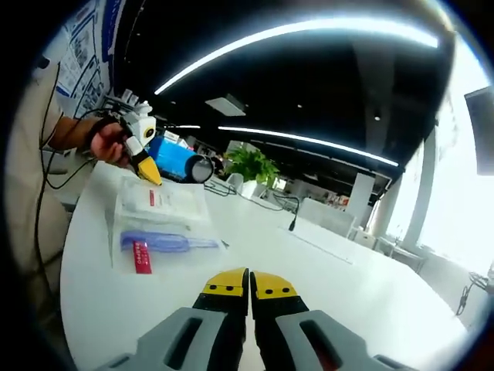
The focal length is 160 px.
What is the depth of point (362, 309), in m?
0.160
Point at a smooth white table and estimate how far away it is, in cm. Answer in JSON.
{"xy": [363, 294], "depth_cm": 21.2}
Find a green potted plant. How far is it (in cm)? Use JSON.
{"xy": [251, 166], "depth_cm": 98.1}
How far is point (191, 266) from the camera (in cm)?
16.6
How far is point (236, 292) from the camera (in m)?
0.073
